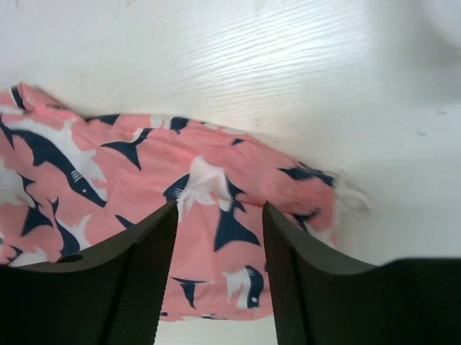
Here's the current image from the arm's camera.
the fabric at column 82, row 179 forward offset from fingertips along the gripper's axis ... 0.108 meters.
